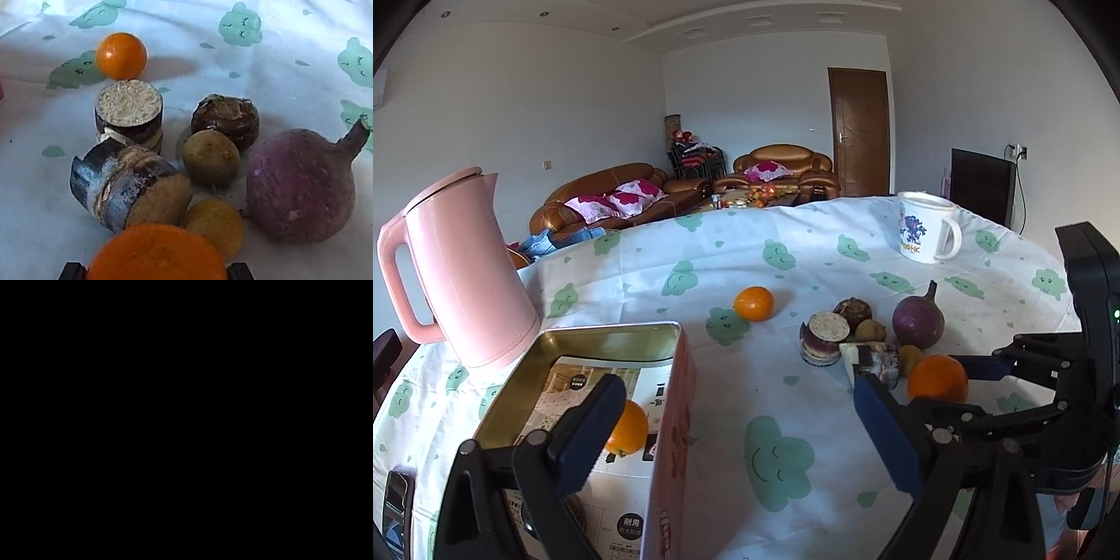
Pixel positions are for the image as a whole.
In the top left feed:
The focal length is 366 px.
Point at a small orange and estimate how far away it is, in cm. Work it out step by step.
Pixel: (121, 55)
Edges: (95, 56), (147, 56)
Span in the image = 147 - 95 = 52 px
Real span ~ 3.7 cm
Depth = focal length * real span / span in the image = 366 * 3.7 / 52 = 26.0 cm
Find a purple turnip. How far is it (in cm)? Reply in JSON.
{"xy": [302, 188], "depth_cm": 13.3}
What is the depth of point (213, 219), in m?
0.143
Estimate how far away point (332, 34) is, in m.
0.307
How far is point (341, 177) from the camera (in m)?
0.134
